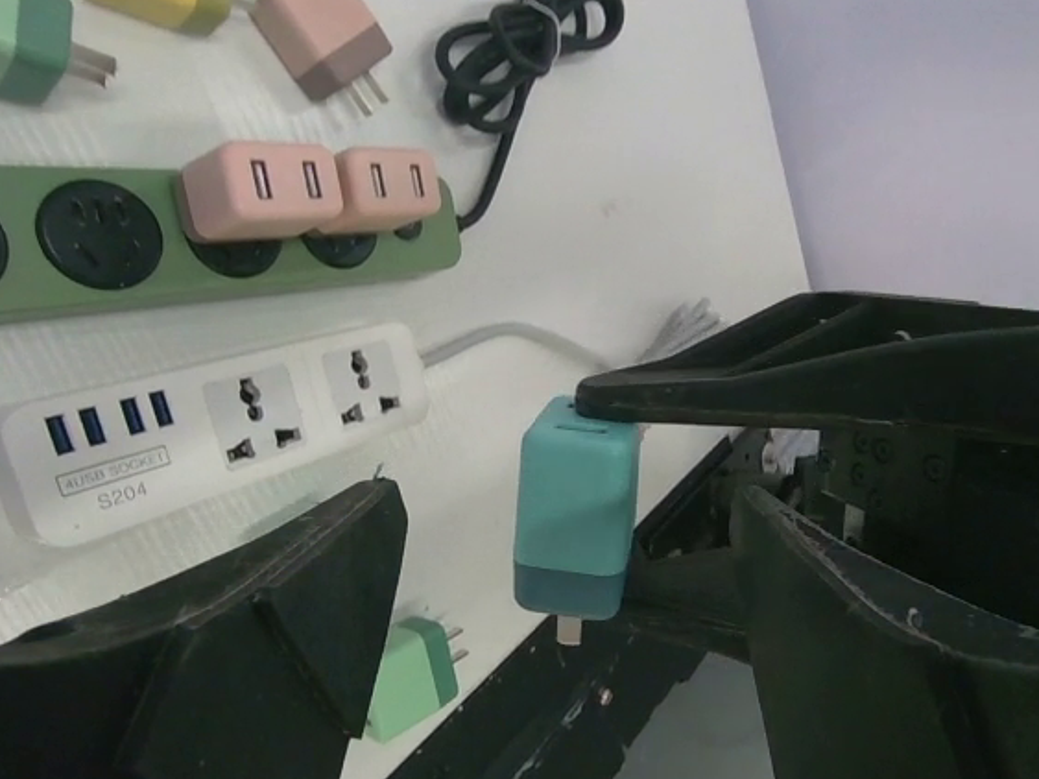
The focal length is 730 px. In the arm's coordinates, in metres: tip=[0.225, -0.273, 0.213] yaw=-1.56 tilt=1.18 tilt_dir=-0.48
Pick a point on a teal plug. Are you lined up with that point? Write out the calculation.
Teal plug: at (576, 482)
Going straight down, the gripper lands at: (216, 474)
Gap right in the image ≈ 0.012 m
Gap up in the image ≈ 0.002 m
Image right, in the arm's axes = (cos(yaw), sin(yaw)) = (cos(-1.56), sin(-1.56)) = (0.011, -1.000)
Image up, in the arm's axes = (-sin(yaw), cos(yaw)) = (1.000, 0.011)
Move = gap right · image right + gap up · image up = 0.012 · (0.011, -1.000) + 0.002 · (1.000, 0.011) = (0.002, -0.012) m
Goal = tip + move = (0.225, -0.273) + (0.002, -0.012) = (0.227, -0.285) m
Distance to move = √(0.002² + (-0.012)²) = 0.012 m
Lined up (within 0.02 m)? 0.012 < 0.02, so yes
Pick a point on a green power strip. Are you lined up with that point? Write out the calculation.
Green power strip: at (85, 240)
Going straight down, the gripper lands at: (216, 474)
Gap right in the image ≈ -0.046 m
Gap up in the image ≈ 0.078 m
Image right, in the arm's axes = (cos(yaw), sin(yaw)) = (cos(-1.56), sin(-1.56)) = (0.011, -1.000)
Image up, in the arm's axes = (-sin(yaw), cos(yaw)) = (1.000, 0.011)
Move = gap right · image right + gap up · image up = -0.046 · (0.011, -1.000) + 0.078 · (1.000, 0.011) = (0.077, 0.047) m
Goal = tip + move = (0.225, -0.273) + (0.077, 0.047) = (0.302, -0.226) m
Distance to move = √(0.077² + 0.047²) = 0.090 m
Lined up (within 0.02 m)? 0.090 ≥ 0.02, so no
